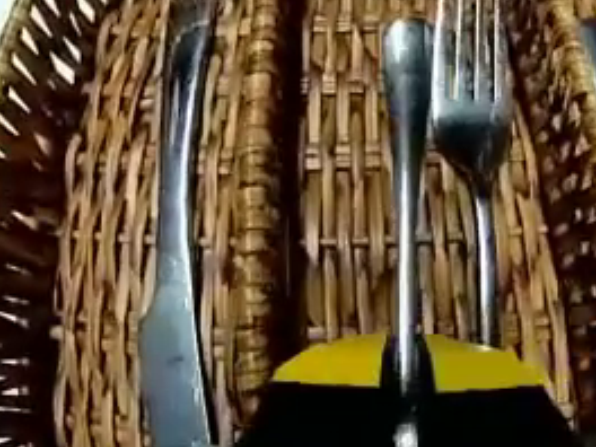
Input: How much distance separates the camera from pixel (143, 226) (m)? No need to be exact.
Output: 0.15 m
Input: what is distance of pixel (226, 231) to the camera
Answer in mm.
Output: 147 mm
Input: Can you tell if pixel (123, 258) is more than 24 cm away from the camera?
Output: No
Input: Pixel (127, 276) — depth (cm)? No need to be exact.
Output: 15 cm
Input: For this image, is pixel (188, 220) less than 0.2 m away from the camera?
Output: Yes
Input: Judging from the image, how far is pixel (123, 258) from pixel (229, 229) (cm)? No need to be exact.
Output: 4 cm
